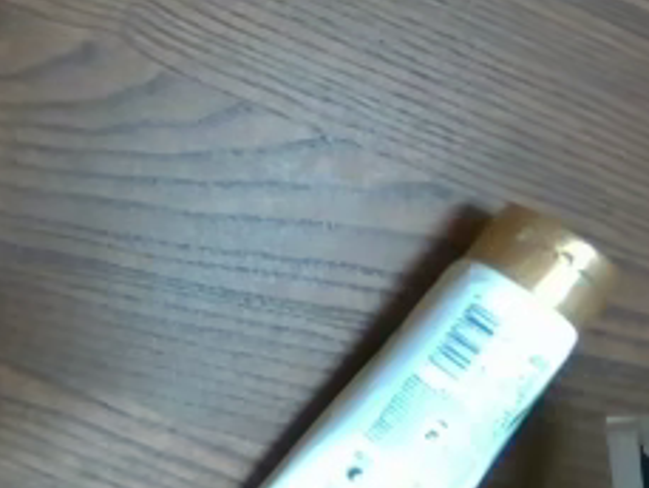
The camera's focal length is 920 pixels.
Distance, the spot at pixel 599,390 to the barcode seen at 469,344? 8.1 cm
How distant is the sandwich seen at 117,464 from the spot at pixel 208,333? I can't find the sandwich in this picture.
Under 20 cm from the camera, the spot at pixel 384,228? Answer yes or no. No
